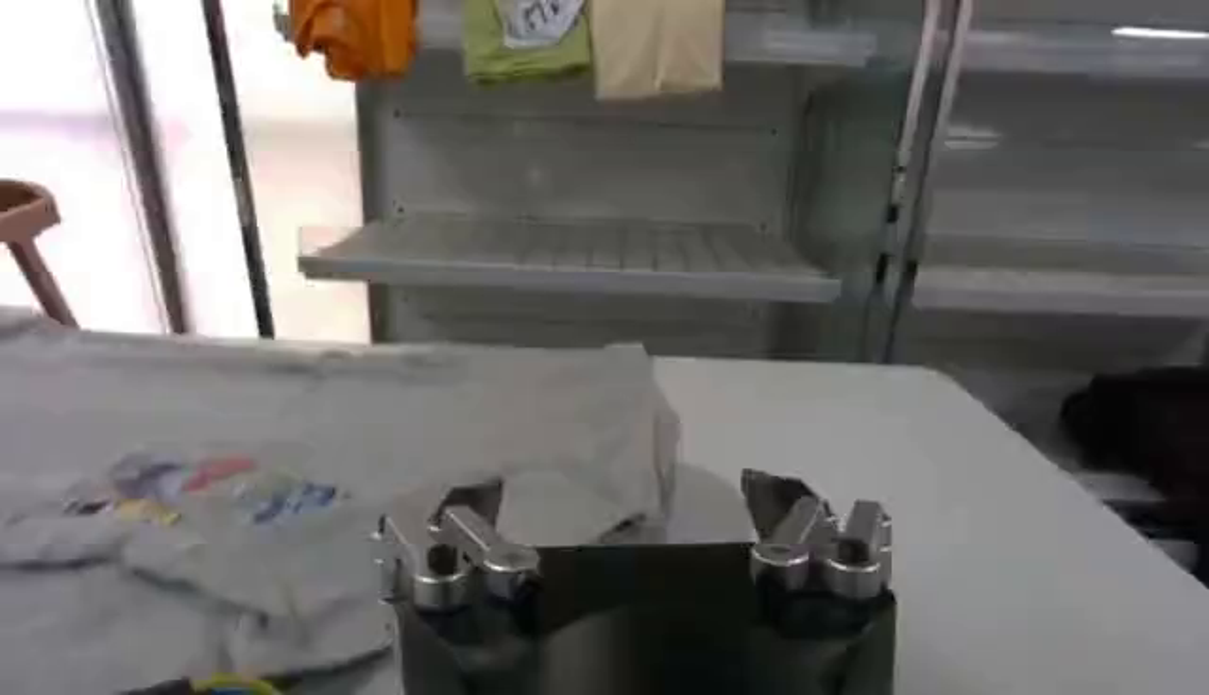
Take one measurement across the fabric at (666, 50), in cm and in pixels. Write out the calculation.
Real span ≈ 18.9 cm
Opposite edges: (594, 50), (722, 50)
Span in pixels = 722 − 594 = 128 px
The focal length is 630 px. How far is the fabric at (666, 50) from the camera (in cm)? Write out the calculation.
Depth = focal length × real span ÷ span in pixels = 630 × 18.9 ÷ 128 = 93.0 cm
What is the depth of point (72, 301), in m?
1.78
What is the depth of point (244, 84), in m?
1.52
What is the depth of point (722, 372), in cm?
49.9
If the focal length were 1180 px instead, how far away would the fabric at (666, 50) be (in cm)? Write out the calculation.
Depth = focal length × real span ÷ span in pixels = 1180 × 18.9 ÷ 128 = 174.2 cm
